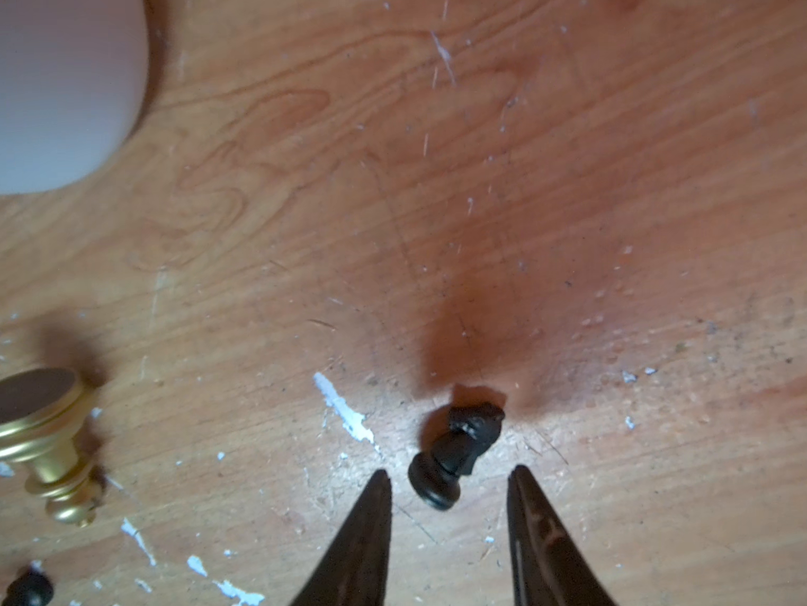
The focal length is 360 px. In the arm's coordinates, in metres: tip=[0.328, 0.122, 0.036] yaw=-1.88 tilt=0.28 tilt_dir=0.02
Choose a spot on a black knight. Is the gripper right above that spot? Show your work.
Black knight: at (464, 442)
Going straight down, the gripper lands at: (458, 456)
Offset right in the picture ~ 0.001 m
Offset up in the picture ~ 0.003 m
Picture right, in the arm's axes = (cos(yaw), sin(yaw)) = (cos(-1.88), sin(-1.88)) = (-0.304, -0.953)
Picture up, in the arm's axes = (-sin(yaw), cos(yaw)) = (0.953, -0.304)
Move = offset right * picture right + offset up * picture up = 0.001 * (-0.304, -0.953) + 0.003 * (0.953, -0.304) = (0.003, -0.002) m
New position = tip + move = (0.328, 0.122) + (0.003, -0.002) = (0.331, 0.120) m
Distance to move = sqrt(0.003**2 + (-0.002)**2) = 0.004 m
Lined up (within 0.02 m)? 0.004 < 0.02, so yes
